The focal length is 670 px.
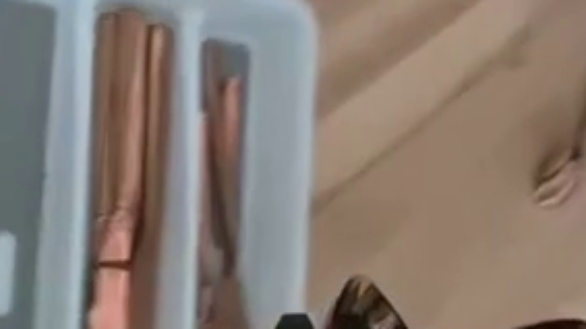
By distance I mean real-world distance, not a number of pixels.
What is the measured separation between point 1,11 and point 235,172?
0.152 metres

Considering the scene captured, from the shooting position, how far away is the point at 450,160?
49.0 cm

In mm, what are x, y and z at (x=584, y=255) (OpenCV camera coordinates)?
(234, 75, 555)

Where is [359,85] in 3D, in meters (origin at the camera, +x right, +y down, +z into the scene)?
(0.042, -0.051, 0.454)

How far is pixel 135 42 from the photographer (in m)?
0.364

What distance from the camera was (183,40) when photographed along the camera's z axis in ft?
1.232

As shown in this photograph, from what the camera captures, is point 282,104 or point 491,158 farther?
point 491,158

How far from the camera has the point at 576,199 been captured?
0.554 meters

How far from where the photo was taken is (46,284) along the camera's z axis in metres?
0.333

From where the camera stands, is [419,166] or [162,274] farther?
[419,166]

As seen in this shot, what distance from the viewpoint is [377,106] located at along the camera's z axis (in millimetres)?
461

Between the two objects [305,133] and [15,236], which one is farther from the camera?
[305,133]

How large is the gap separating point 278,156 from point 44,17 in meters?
0.146

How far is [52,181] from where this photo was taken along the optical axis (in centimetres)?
34.1

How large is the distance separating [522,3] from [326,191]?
0.231 metres

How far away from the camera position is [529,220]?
526 mm

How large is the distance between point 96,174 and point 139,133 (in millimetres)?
32

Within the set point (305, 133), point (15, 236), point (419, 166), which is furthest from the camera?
point (419, 166)

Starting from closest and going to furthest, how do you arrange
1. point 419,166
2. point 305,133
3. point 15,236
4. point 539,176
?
point 15,236
point 305,133
point 419,166
point 539,176

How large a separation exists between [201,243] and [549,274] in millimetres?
298

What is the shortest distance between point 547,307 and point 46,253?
385 mm

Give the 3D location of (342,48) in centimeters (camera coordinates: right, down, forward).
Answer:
(3.1, -7.5, 44.9)

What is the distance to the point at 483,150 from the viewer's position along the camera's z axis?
50.7 cm
